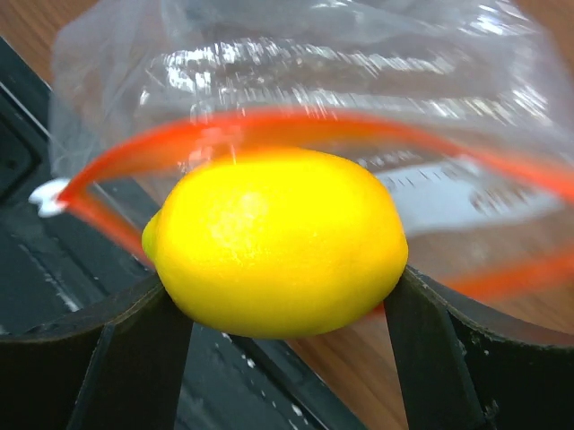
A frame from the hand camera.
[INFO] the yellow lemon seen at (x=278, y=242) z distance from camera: 92 millimetres.
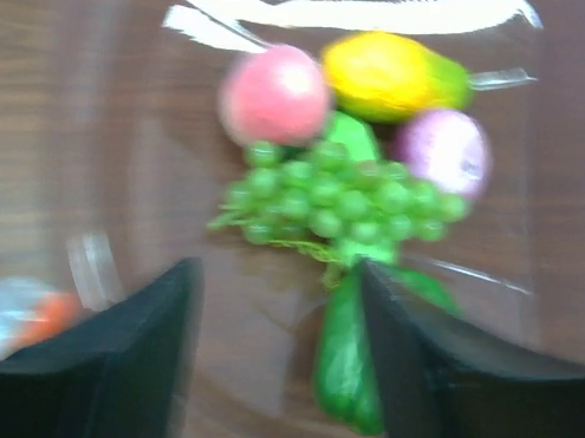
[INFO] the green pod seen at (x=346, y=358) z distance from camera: 244 millimetres.
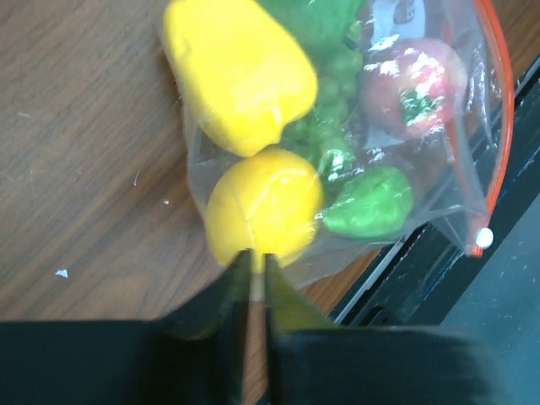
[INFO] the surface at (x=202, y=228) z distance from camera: 264 millimetres.
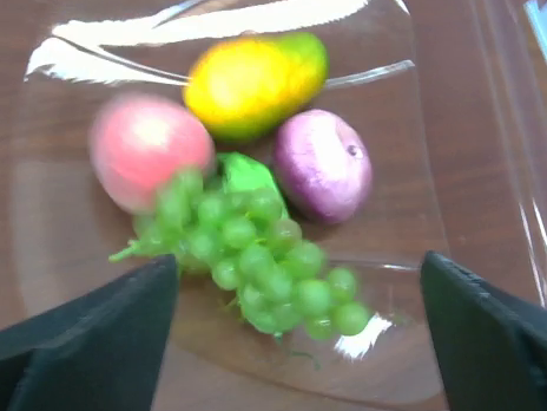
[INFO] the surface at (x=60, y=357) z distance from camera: 81 millimetres.
